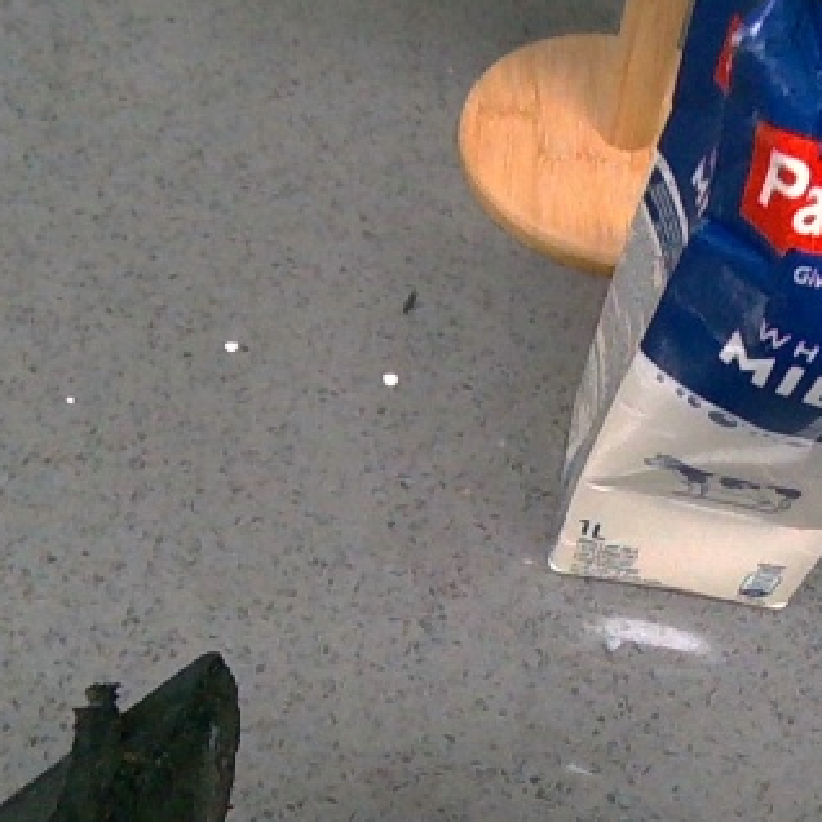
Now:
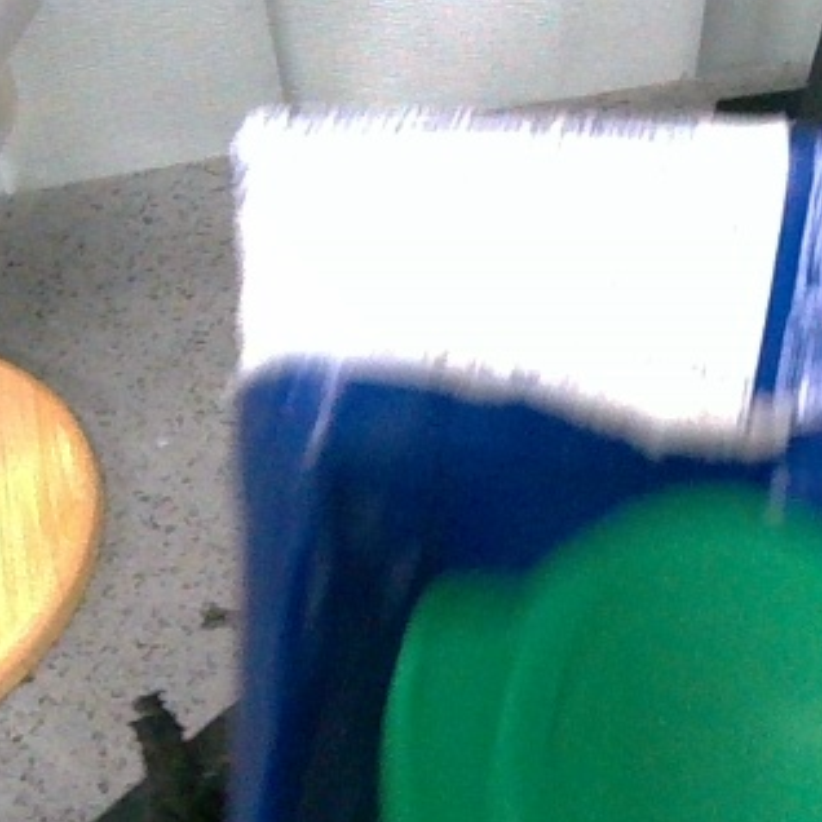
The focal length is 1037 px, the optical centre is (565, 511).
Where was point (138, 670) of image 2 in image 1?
hidden
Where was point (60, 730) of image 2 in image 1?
hidden
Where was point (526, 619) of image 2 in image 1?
out of view
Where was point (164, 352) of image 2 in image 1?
hidden
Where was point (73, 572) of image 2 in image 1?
hidden
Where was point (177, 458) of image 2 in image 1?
out of view
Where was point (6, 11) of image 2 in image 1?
out of view
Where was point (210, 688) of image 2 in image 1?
out of view
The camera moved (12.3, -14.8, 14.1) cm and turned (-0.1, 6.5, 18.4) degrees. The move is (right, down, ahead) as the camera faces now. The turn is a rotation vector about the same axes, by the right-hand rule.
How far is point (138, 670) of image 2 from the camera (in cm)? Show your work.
Same point in image 1: hidden, so can't triangulate
Estimated depth: about 26.4 cm
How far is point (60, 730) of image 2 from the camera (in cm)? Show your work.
Same point in image 1: hidden, so can't triangulate
Estimated depth: about 25.4 cm
